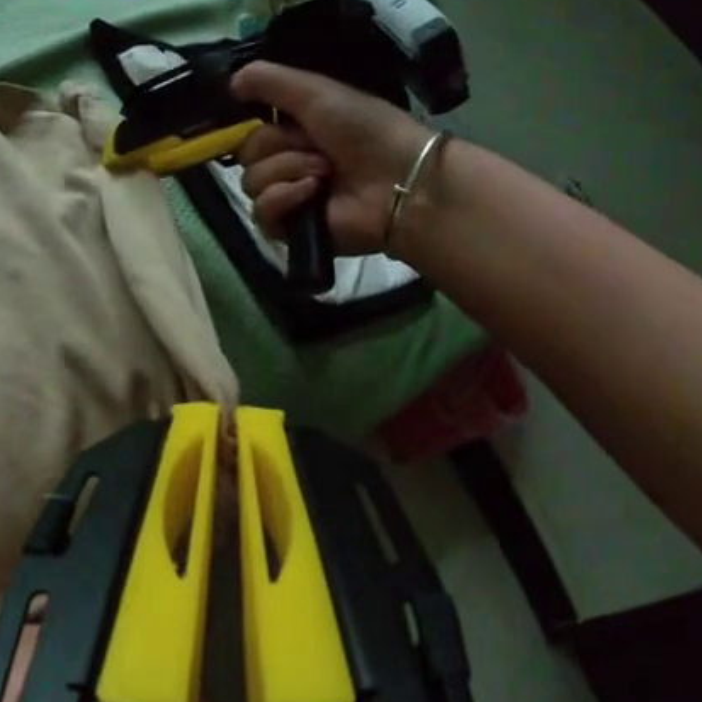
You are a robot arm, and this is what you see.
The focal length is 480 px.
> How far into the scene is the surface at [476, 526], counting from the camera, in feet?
5.1 feet
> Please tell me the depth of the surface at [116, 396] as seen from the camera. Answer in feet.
0.9 feet
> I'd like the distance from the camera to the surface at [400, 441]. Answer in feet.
4.4 feet
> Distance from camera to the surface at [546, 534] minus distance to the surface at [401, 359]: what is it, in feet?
3.2 feet
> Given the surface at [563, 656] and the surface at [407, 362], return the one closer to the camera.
The surface at [407, 362]
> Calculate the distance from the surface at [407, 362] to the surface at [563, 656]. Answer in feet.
5.8 feet
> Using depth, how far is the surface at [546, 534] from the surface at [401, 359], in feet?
4.3 feet
